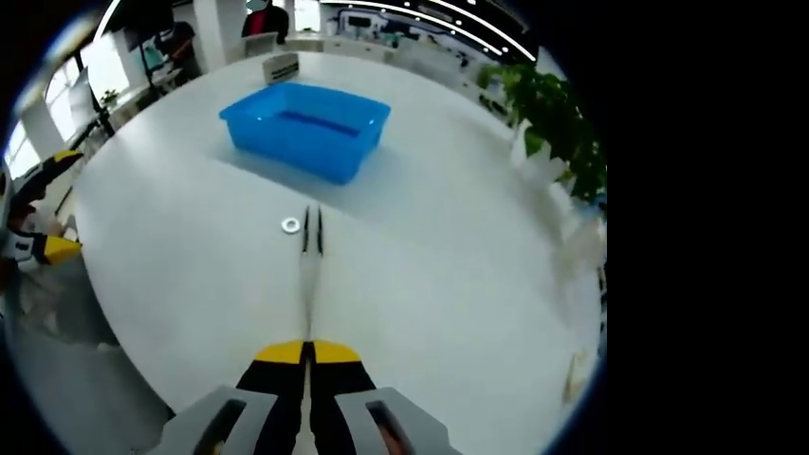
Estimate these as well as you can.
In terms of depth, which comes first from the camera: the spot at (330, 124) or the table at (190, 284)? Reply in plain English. The table at (190, 284), it seems.
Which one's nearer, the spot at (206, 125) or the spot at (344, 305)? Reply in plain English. The spot at (344, 305) is nearer.
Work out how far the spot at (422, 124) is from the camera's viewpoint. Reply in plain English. Close to 26.9 centimetres.
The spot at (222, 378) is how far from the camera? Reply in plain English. It's 11.2 centimetres away.
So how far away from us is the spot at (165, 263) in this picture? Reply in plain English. Looks like 15.6 centimetres.
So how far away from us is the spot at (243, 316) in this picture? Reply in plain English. It's about 13.5 centimetres away.
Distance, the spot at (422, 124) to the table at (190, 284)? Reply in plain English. approx 40.9 centimetres
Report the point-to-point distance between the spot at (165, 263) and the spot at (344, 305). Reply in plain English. Approximately 16.3 centimetres.
